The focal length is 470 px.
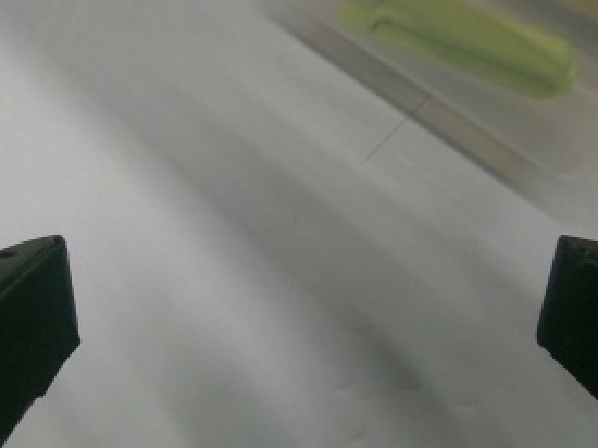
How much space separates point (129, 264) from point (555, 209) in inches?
5.06

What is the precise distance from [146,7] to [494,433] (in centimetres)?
18.5

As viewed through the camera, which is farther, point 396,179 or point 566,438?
point 396,179

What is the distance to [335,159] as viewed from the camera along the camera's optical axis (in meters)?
0.154

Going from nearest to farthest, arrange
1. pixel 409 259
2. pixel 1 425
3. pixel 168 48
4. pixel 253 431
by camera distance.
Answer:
1. pixel 1 425
2. pixel 253 431
3. pixel 409 259
4. pixel 168 48

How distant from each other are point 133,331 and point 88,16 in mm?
127

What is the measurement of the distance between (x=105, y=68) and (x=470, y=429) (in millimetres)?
163

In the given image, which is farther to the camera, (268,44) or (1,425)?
(268,44)

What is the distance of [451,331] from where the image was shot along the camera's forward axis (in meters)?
0.130

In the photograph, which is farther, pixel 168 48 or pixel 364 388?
pixel 168 48

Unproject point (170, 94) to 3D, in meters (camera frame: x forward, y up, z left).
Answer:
(0.163, 0.045, 0.045)

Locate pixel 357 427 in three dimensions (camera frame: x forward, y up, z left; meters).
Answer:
(0.118, -0.051, -0.015)

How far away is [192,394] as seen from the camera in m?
0.119

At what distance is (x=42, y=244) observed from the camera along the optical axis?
79 mm

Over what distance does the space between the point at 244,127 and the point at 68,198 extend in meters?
0.061

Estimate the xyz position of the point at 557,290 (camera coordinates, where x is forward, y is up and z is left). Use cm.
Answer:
(8.3, -1.1, -4.4)

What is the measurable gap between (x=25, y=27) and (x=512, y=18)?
185 millimetres

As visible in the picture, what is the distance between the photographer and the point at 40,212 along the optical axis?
140 mm

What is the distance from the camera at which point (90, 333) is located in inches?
4.91

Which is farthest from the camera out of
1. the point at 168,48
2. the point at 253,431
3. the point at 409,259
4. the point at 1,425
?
the point at 168,48

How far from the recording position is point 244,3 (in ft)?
0.605

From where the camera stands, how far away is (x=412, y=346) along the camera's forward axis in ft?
0.419

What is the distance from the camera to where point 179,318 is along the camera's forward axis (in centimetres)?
12.8
